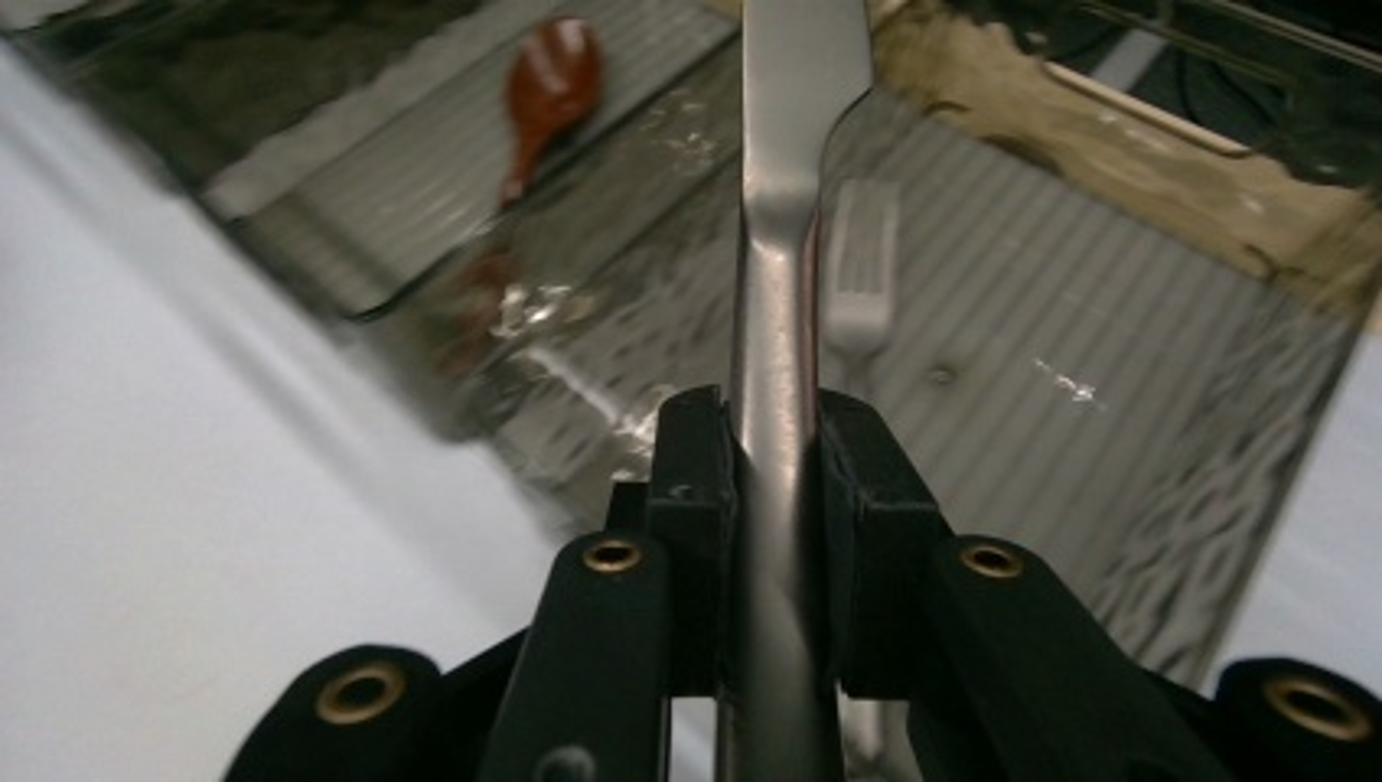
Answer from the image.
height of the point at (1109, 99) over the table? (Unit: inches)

Its height is 0.9 inches.

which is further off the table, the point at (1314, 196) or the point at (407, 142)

It's the point at (1314, 196).

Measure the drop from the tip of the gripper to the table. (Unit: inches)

The drop is 4.5 inches.

